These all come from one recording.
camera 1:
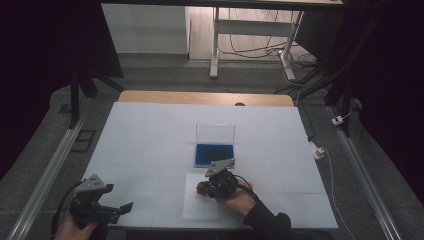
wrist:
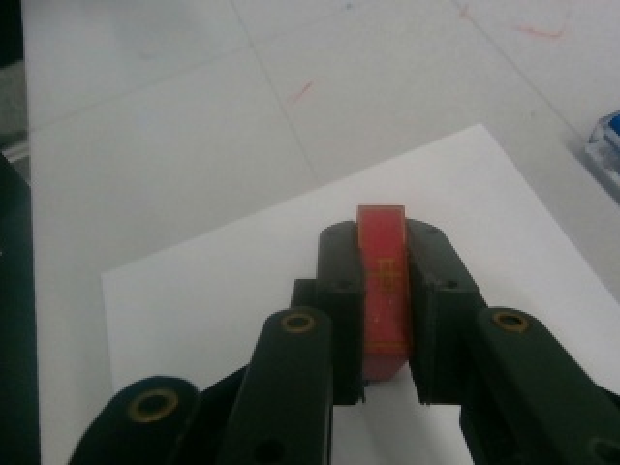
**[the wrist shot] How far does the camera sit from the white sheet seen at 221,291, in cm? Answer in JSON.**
{"value_cm": 14.2}

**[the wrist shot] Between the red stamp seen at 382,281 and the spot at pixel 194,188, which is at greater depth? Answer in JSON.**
{"value": "spot at pixel 194,188"}

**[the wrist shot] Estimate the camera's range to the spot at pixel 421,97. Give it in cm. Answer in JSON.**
{"value_cm": 16.4}

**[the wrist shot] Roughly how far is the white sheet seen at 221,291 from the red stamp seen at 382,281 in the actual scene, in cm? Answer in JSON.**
{"value_cm": 7.0}

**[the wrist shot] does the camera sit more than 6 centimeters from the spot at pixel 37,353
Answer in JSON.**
{"value": true}

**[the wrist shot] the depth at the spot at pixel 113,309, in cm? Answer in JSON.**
{"value_cm": 14.7}

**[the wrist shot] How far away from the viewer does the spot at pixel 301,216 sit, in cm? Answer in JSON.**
{"value_cm": 15.0}

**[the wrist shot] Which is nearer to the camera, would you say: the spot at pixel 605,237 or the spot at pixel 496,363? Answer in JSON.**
{"value": "spot at pixel 496,363"}

